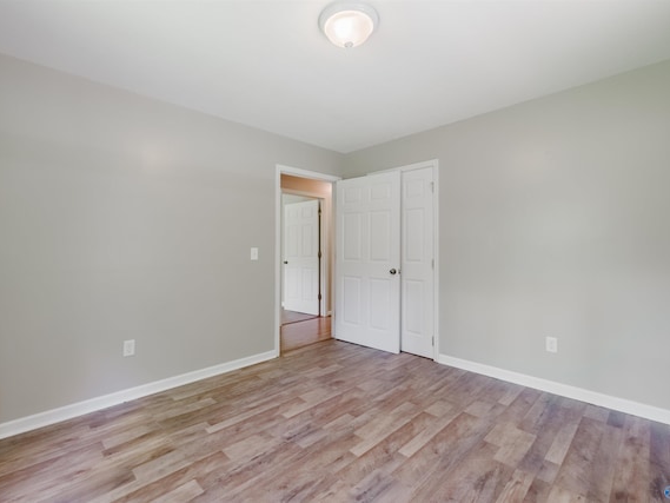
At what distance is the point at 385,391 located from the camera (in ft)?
8.53

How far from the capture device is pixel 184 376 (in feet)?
9.07

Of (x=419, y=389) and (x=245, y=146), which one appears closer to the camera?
(x=419, y=389)

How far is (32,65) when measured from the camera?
210 centimetres

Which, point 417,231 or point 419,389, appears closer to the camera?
point 419,389

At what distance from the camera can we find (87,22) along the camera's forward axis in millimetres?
1762

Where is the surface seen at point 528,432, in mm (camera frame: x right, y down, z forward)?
(1228, 1153, 2011)

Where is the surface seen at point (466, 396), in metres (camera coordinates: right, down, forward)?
(1.05, 1.15, 2.52)

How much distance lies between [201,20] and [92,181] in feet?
4.62

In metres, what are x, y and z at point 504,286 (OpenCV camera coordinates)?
(1.52, 0.32, 2.83)

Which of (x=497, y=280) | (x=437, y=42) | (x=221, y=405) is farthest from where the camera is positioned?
(x=497, y=280)

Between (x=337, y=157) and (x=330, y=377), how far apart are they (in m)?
2.68

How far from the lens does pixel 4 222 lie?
201 centimetres

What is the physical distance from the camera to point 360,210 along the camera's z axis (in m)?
3.84

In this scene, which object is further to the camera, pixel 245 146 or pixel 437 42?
pixel 245 146

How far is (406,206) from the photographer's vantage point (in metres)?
3.50

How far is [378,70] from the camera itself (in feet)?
7.27

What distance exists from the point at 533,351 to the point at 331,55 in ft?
9.10

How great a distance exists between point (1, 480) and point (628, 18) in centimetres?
410

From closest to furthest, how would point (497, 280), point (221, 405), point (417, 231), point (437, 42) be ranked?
point (437, 42)
point (221, 405)
point (497, 280)
point (417, 231)

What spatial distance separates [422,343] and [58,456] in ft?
9.75

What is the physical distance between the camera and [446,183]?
3.20 metres

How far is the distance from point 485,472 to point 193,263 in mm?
2591
